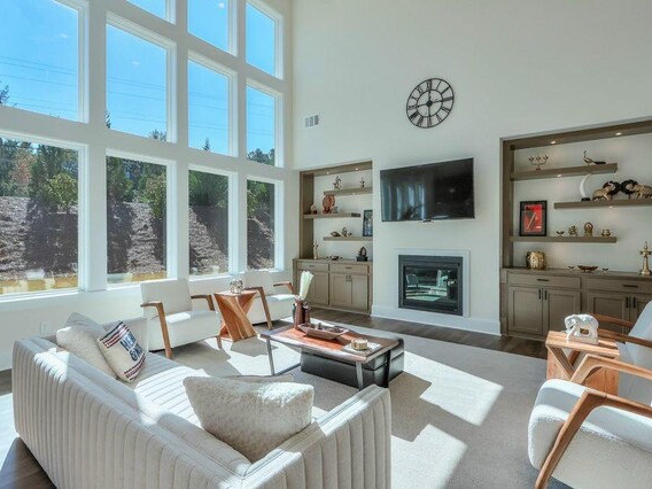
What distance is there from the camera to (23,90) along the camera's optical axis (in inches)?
156

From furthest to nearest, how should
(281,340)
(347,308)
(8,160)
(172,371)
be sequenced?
(347,308) → (8,160) → (281,340) → (172,371)

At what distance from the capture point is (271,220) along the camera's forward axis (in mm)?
7036

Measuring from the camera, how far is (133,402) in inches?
56.5

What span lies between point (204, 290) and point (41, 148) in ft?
8.87

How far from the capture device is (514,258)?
211 inches

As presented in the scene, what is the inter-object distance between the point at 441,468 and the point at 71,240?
459cm

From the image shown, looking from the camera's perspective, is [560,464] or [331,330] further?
[331,330]

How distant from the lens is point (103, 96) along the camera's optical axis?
4507 millimetres

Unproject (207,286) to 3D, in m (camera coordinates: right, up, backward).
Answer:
(-1.85, -0.65, -5.58)

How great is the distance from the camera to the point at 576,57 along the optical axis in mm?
4530

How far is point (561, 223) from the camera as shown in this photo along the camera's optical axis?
4976 millimetres

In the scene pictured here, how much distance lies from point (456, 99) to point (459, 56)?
2.02 feet

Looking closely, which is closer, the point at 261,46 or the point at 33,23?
the point at 33,23

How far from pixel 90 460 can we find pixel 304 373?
2.25 meters

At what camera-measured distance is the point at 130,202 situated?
4.89 m

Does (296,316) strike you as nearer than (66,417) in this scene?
No

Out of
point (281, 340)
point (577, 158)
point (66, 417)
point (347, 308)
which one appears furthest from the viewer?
point (347, 308)

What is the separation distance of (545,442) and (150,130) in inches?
217

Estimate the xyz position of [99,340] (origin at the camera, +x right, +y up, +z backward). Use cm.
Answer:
(-151, -64, -239)

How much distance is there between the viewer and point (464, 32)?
5.30 metres

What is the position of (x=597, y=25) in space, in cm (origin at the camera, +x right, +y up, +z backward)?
(333, 268, -442)

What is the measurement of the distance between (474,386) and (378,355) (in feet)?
3.48
